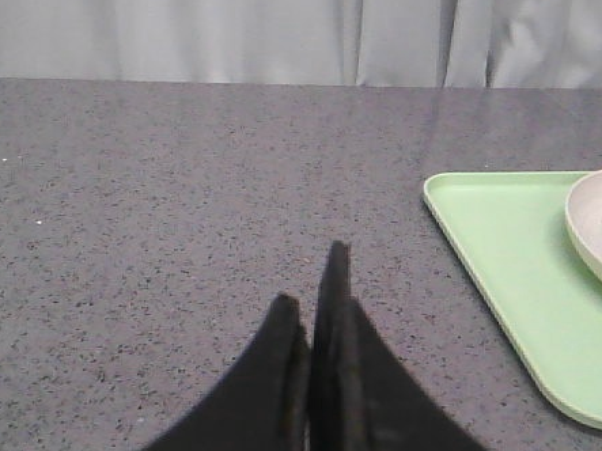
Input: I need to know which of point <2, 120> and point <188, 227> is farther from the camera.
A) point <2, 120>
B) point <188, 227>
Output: A
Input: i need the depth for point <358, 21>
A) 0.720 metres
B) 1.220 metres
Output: A
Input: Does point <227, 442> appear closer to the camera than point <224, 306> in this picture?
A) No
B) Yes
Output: B
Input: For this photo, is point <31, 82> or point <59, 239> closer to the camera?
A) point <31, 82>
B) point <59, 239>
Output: B
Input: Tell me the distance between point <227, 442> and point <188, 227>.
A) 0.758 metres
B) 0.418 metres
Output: B
